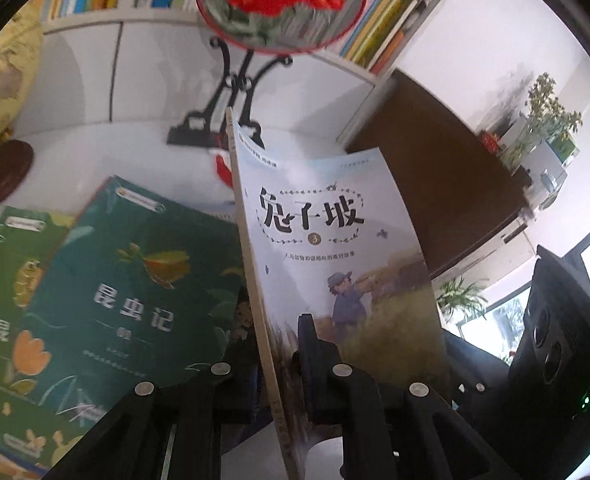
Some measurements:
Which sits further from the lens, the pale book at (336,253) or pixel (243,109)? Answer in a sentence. Of pixel (243,109) and the pale book at (336,253), the one sitting further away is pixel (243,109).
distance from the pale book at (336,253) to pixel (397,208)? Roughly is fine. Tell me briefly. Straight-line distance, the pale book at (336,253) to pixel (397,208): 7 cm.
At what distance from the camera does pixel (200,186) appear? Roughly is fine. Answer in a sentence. The estimated depth of pixel (200,186) from the camera is 30 cm.
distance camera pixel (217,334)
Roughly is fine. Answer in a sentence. Along the camera's viewing axis, pixel (217,334) is 18 cm out.
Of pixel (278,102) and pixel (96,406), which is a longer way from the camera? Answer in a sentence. For pixel (278,102) versus pixel (96,406), the deeper object is pixel (278,102).
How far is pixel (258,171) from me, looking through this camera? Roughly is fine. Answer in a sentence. Measured from the camera, pixel (258,171) is 18 cm away.
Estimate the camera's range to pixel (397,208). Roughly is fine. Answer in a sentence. The range from the camera to pixel (397,208) is 20 cm.
